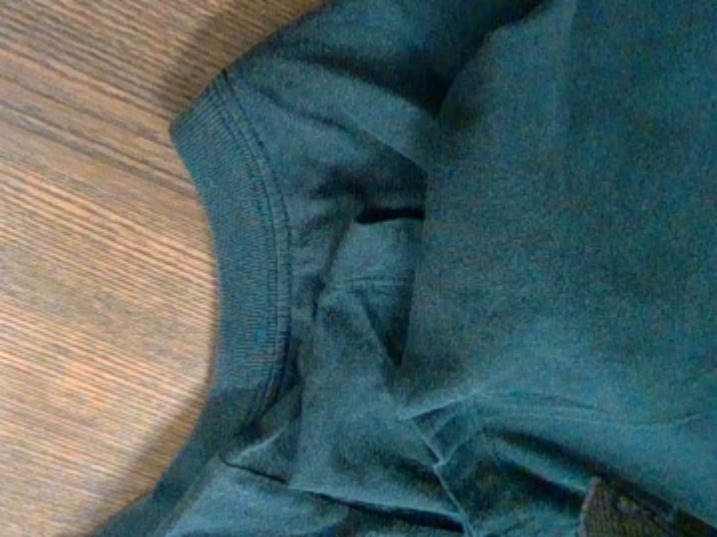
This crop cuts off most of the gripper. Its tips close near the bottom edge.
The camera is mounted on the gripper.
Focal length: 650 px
### Is the wrinkled fabric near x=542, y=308 beyond where the jaws end up after a 6 centimetres advance along their pointing direction? Answer yes or no.
Yes

### Test item: indicate whether the wrinkled fabric is located left or right of the gripper. Reply in plain English.
Right, as far as I can tell.

